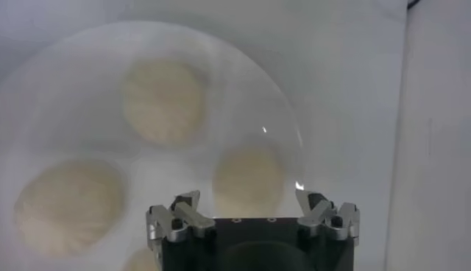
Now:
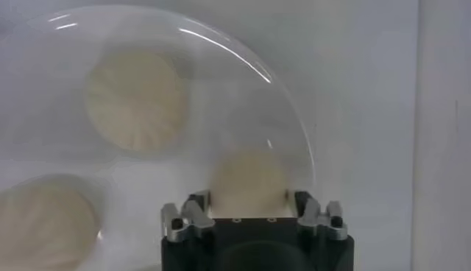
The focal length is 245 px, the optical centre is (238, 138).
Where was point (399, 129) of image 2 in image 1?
[381, 136]
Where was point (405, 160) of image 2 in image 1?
[385, 164]
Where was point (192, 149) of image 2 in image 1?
[204, 144]
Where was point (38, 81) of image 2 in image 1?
[82, 82]
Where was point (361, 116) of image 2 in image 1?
[348, 123]
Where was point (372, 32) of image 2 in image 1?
[361, 51]
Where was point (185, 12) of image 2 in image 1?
[203, 29]
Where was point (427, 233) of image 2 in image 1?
[401, 227]
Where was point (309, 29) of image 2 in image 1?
[307, 47]
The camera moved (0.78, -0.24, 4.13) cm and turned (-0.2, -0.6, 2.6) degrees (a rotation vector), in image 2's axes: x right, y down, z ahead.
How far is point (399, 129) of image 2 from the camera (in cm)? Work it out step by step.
Same point in image 1: (381, 136)
Lens distortion: small
Corrected for the turn = (381, 136) rotated by (0.2, 0.6, -2.6) degrees = (384, 129)
Shift in x = 384 - 399 = -15 px
Pixels from centre = 384 - 238 = 146 px
Depth = (focal length · move right - pixels from centre · move ahead) / shift = (245 · 0.78 - 146 · 4.13) / (-15) = (191.1 - 602.98) / (-15) = -411.88 / (-15) = 27.5 cm
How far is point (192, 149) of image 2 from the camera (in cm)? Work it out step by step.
Same point in image 1: (204, 144)
Lens distortion: small
Corrected for the turn = (204, 144) rotated by (0.2, 0.6, -2.6) degrees = (207, 145)
Shift in x = 207 - 192 = 15 px
Pixels from centre = 207 - 238 = -31 px
Depth = (focal length · move right - pixels from centre · move ahead) / shift = (245 · 0.78 - (-31) · 4.13) / 15 = (191.1 - (-128.03)) / 15 = 319.13 / 15 = 21.3 cm
